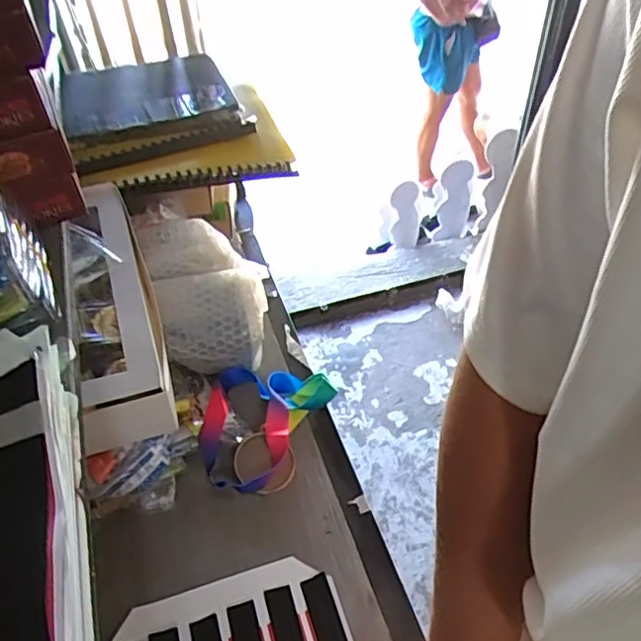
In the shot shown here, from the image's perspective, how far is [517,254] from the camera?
33.0 cm

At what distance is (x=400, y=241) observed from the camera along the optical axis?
6.388ft

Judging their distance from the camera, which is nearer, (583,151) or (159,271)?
(583,151)

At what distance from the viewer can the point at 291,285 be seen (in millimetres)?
1872

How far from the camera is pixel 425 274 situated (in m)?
1.950

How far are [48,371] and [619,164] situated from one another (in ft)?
0.972

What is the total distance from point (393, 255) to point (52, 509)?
177.5 cm

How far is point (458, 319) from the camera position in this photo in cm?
180.8

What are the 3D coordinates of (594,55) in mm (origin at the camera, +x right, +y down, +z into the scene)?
(124, -120, 274)

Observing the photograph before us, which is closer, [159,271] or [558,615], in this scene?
[558,615]

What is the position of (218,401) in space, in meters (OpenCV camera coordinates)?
(-0.112, 0.088, 0.658)

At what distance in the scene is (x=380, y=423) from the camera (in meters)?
1.575

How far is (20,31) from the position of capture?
374mm

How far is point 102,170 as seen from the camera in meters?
0.718

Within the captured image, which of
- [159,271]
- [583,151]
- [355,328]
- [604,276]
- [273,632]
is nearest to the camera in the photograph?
[604,276]

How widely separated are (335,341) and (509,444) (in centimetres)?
139.5

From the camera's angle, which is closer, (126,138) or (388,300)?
(126,138)

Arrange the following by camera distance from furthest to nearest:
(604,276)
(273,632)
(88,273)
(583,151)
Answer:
(88,273)
(273,632)
(583,151)
(604,276)

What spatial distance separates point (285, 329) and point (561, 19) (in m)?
1.083

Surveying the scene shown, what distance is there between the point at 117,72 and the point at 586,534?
78.0cm

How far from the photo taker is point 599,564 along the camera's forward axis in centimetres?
28.9

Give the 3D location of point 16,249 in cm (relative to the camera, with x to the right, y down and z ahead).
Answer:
(-18.3, -4.3, 36.2)

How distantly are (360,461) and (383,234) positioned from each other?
92.5 centimetres
